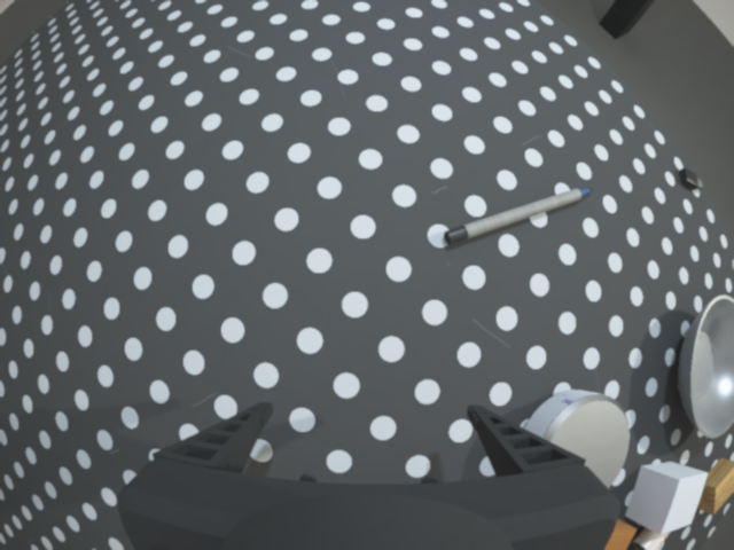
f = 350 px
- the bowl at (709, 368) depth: 220 millimeters
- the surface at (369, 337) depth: 218 millimeters
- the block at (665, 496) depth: 163 millimeters
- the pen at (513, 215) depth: 228 millimeters
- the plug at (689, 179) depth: 248 millimeters
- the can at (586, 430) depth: 178 millimeters
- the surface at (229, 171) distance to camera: 234 millimeters
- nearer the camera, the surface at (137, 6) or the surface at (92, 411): the surface at (92, 411)
